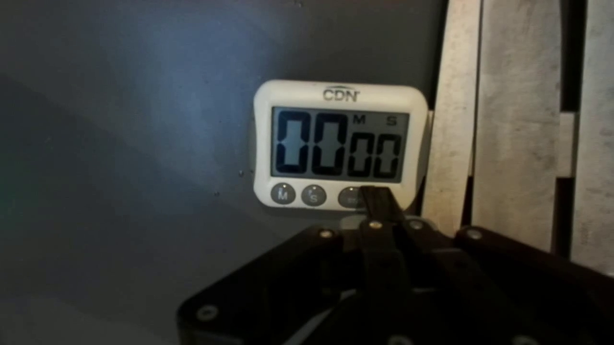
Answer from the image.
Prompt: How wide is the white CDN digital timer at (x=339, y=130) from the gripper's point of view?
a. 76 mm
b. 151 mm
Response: a.

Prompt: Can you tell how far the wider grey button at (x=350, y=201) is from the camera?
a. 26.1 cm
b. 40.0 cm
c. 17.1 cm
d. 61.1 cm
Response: c.

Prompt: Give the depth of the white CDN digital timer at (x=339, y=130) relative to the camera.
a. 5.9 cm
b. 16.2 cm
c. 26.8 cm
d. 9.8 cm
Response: b.

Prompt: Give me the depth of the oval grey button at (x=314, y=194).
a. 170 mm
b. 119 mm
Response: a.

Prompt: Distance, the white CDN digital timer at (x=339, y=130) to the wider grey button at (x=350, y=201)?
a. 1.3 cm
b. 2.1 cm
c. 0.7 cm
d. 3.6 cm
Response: d.

